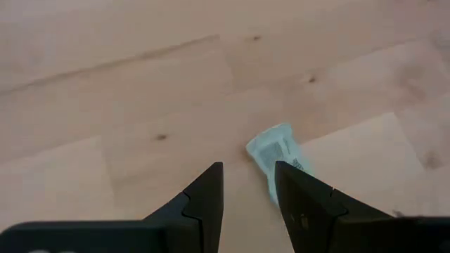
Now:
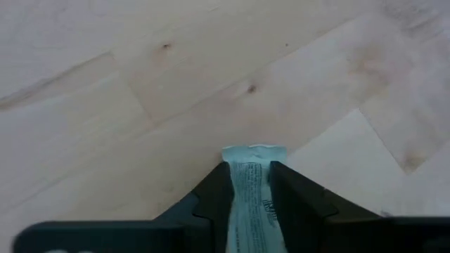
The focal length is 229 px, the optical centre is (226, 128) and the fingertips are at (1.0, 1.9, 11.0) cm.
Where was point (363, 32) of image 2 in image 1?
[410, 57]
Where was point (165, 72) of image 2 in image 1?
[252, 56]
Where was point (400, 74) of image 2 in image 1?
[435, 94]
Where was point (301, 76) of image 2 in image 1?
[352, 79]
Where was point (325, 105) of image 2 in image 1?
[366, 104]
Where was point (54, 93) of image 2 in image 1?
[176, 57]
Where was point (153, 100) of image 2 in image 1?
[240, 73]
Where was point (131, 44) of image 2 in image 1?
[232, 33]
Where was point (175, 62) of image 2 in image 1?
[260, 50]
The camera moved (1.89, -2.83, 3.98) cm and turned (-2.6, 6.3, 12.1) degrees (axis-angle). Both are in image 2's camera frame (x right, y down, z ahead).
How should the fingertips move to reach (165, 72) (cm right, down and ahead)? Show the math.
Match in image 1: (252, 56)
Lens distortion: small
Without the rotation = (252, 56) rotated by (2.6, -6.3, -12.1) degrees = (210, 43)
Shift in x = 210 - 165 = 45 px
Pixels from centre = 210 - 226 = -16 px
Depth = (focal length * move right - pixels from centre * move ahead) / shift = (229 * 1.89 - (-16) * 3.98) / 45 = (432.81 - (-63.68)) / 45 = 496.49 / 45 = 11.0 cm
Right of the camera = (x - centre x) * depth / focal length = (165 - 226) * 11.0 / 229 = -2.9 cm
Down from the camera = (y - centre y) * depth / focal length = (72 - 128) * 11.0 / 229 = -2.7 cm
From the fingertips = (right, down, depth) - fingertips = (-2.9, -2.7, 11.0) - (1.0, 1.9, 11.0) = (-3.9, -4.6, 0.0) cm
Between the fingers? no
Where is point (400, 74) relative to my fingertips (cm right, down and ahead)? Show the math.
Match in image 1: (435, 94)
Lens distortion: small
Without the rotation = (435, 94) rotated by (2.6, -6.3, -12.1) degrees = (384, 49)
Shift in y = 49 - 74 = -25 px
Pixels from centre = 49 - 128 = -79 px
Depth = (focal length * move down - pixels from centre * move ahead) / shift = (229 * (-2.83) - (-79) * 3.98) / (-25) = (-648.07 - (-314.42)) / (-25) = -333.65 / (-25) = 13.3 cm
Right of the camera = (x - centre x) * depth / focal length = (400 - 226) * 13.3 / 229 = 10.1 cm
Down from the camera = (y - centre y) * depth / focal length = (74 - 128) * 13.3 / 229 = -3.1 cm
From the fingertips = (right, down, depth) - fingertips = (10.1, -3.1, 13.3) - (1.0, 1.9, 11.0) = (9.1, -5.0, 2.3) cm
Between the fingers? no
